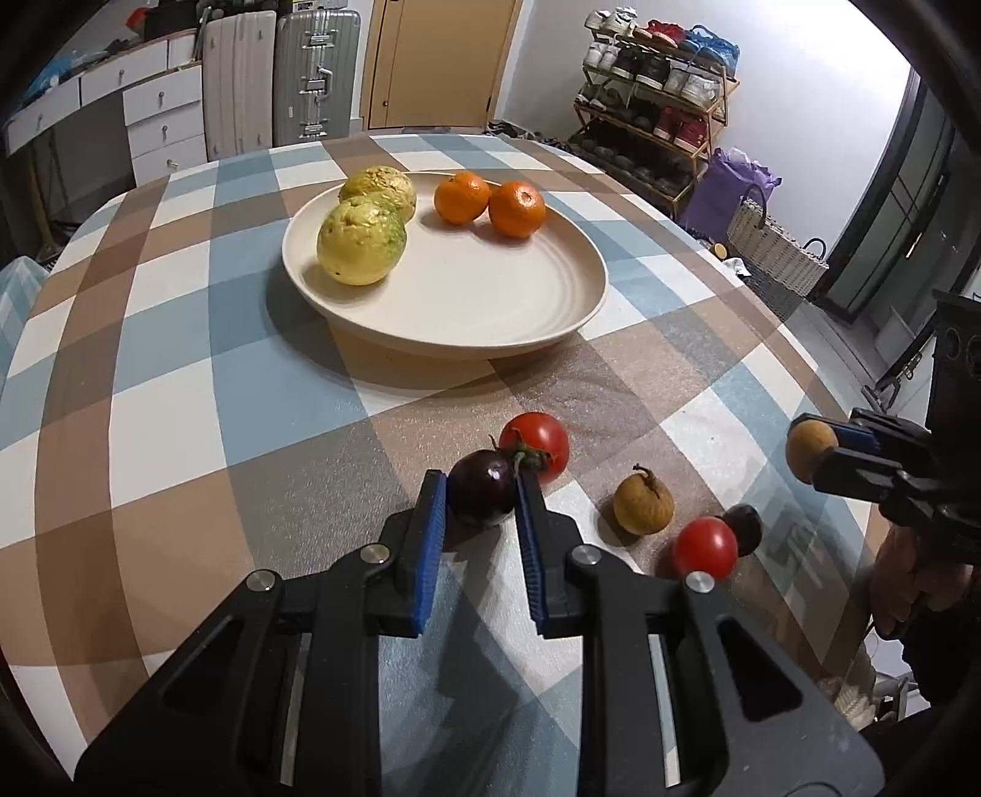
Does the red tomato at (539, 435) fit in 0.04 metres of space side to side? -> Yes
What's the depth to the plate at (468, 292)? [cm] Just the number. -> 21.7
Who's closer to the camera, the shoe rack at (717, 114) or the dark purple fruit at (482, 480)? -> dark purple fruit
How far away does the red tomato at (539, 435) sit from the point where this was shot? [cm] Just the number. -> 13.4
